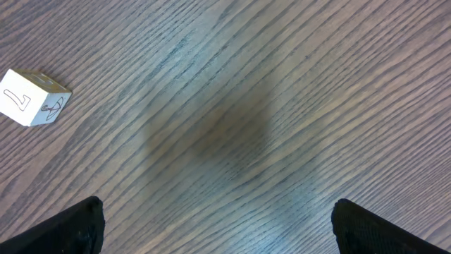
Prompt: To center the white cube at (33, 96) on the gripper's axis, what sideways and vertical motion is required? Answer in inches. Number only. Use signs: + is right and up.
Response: -5, 1

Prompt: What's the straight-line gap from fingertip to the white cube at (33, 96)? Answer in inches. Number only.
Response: 6

